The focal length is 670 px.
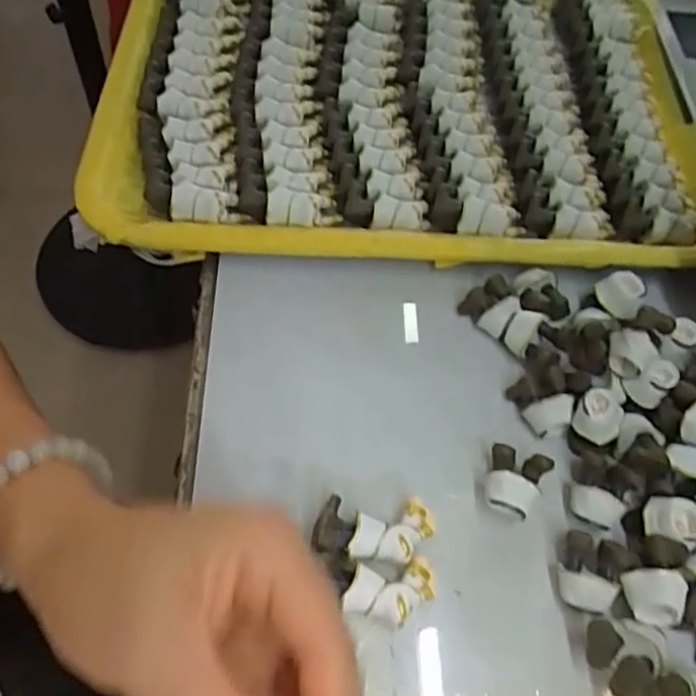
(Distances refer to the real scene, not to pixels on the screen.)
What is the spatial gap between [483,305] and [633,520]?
4.55 inches

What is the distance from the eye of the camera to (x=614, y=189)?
0.357 metres

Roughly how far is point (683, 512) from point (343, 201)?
212 mm

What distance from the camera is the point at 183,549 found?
0.650 feet

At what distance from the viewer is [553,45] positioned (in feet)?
1.401

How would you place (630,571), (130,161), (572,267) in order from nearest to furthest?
(630,571), (572,267), (130,161)

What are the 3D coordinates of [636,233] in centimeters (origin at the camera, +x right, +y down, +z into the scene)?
(15.2, -6.0, 34.8)

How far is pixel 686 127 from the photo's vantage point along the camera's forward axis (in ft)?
1.288

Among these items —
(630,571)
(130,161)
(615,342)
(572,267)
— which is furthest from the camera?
(130,161)

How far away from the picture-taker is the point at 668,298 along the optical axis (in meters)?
0.344

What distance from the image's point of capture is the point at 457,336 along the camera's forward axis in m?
0.331

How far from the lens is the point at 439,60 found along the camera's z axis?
406 mm

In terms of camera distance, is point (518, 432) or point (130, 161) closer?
point (518, 432)

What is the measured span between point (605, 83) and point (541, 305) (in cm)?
16.8

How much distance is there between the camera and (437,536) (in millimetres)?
274

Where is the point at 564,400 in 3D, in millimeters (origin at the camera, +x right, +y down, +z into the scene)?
(94, 23, 289)

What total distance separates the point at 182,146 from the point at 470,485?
0.231m

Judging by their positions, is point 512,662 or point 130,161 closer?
point 512,662

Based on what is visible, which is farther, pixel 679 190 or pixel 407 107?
pixel 407 107

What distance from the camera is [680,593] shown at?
0.785ft

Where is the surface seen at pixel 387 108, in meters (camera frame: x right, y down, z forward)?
(0.023, -0.138, 0.386)

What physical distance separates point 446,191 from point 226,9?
0.221 meters

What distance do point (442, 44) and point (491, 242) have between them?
16.5cm
